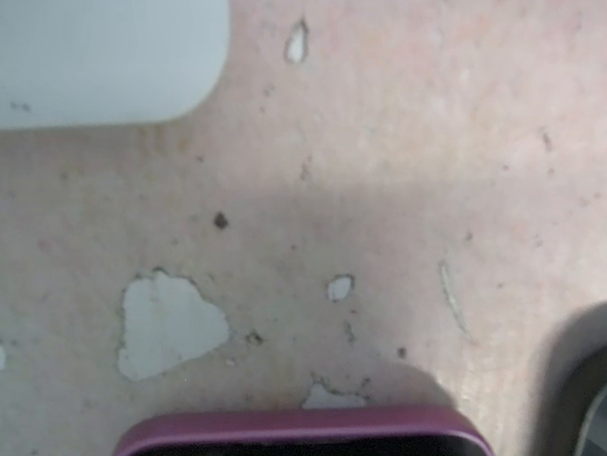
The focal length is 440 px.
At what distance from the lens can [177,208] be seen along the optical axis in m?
0.070

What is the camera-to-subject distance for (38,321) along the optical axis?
6.9cm

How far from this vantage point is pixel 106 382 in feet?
0.240

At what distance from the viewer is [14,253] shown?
67 millimetres

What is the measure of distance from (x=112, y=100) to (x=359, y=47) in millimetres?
36

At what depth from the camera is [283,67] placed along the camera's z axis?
6.8 cm

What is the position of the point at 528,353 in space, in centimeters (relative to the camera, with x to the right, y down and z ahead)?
(4.2, 2.3, 8.3)

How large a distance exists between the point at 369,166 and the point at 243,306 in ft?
0.097

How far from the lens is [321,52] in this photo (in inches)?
2.71

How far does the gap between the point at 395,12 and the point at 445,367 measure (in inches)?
2.17

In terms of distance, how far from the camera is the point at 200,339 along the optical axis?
7.4cm

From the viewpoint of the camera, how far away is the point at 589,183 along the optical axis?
0.078 m

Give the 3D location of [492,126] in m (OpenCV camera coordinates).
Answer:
(0.029, -0.014, 0.074)

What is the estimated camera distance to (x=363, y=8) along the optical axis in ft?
0.225

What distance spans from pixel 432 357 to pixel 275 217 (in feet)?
0.125

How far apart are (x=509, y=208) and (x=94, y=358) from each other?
74 millimetres

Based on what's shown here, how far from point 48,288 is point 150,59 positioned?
0.037 metres

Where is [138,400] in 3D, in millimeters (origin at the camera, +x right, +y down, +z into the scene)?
(-30, 29, 74)
